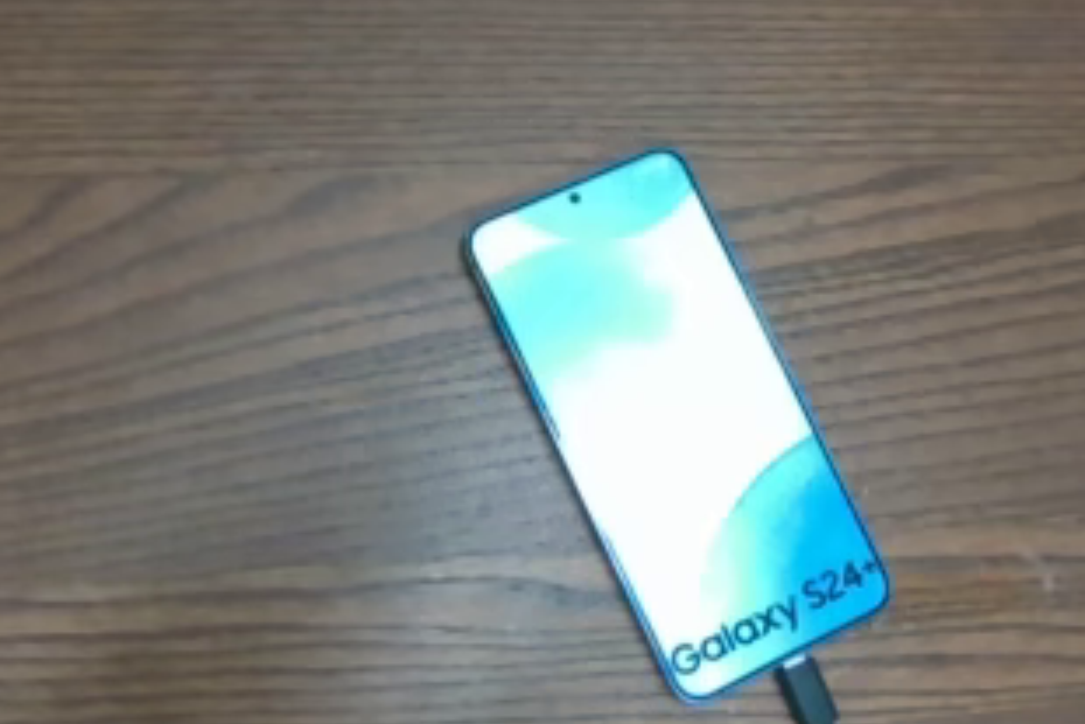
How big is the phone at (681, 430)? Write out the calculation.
True span ≈ 15.6 cm
Opposite edges: (564, 189), (791, 654)
Span in pixels = sqrt((791 - 564)^2 + (654 - 189)^2) = 517 px
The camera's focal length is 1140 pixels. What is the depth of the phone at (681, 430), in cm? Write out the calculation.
Distance from the camera = focal length * true span / span in pixels = 1140 * 15.6 / 517 = 34.4 cm
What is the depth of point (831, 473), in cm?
34.6
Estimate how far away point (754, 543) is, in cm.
34.0
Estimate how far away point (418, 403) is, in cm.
34.1
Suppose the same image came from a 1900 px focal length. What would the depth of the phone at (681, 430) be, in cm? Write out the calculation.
Distance from the camera = focal length * true span / span in pixels = 1900 * 15.6 / 517 = 57.3 cm
